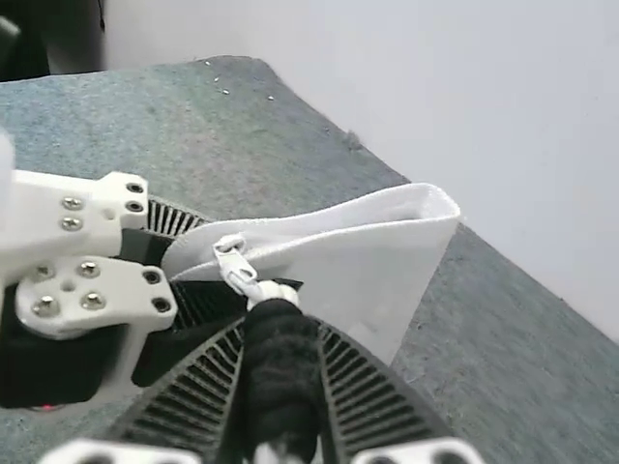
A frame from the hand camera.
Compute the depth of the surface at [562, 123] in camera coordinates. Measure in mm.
approx. 454 mm
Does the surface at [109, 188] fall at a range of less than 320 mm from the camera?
yep
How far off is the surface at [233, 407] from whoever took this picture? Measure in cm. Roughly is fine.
approx. 9 cm
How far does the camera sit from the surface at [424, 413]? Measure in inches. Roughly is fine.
approx. 3 in
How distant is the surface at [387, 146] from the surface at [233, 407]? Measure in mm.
approx. 567 mm
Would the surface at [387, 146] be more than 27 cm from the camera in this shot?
yep
